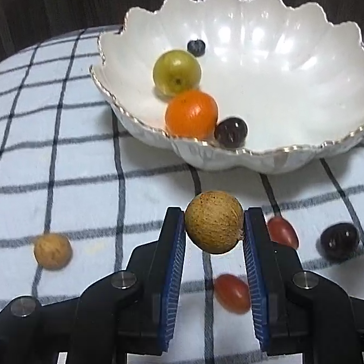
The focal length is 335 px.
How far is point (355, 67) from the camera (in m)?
0.33
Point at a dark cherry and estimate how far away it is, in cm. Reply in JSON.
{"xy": [338, 242], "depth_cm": 20.9}
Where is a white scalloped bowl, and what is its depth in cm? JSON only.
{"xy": [304, 68], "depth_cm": 38.1}
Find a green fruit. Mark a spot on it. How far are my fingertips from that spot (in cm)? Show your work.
Where the fingertips would meet: pixel (212, 220), depth ≈ 13.1 cm
Green fruit: pixel (177, 73), depth ≈ 31.6 cm
Forward = object depth - fingertip depth = 31.6 - 13.1 = 18.5 cm
Right of the fingertips ≈ -3.4 cm
Down from the fingertips ≈ -9.2 cm
Straight-line distance = sqrt(forward^2 + right^2 + down^2) = sqrt(18.5^2 + (-3.4)^2 + (-9.2)^2) = 20.9 cm
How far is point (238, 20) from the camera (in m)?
0.41
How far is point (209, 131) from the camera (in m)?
0.28
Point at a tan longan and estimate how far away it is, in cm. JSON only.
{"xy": [213, 223], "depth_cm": 11.2}
